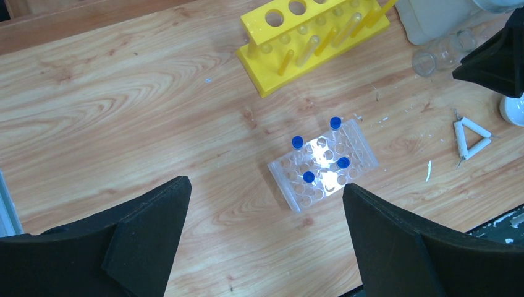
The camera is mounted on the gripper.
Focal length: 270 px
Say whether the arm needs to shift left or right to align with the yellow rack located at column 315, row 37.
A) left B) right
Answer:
B) right
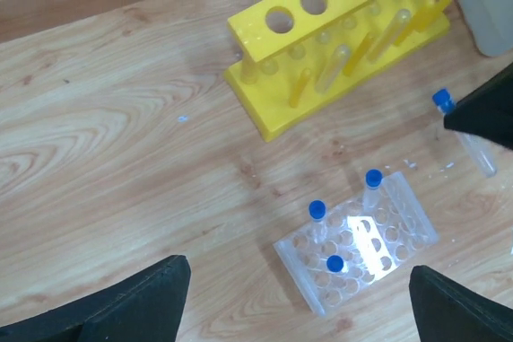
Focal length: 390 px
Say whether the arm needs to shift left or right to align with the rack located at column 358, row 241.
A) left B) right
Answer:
B) right
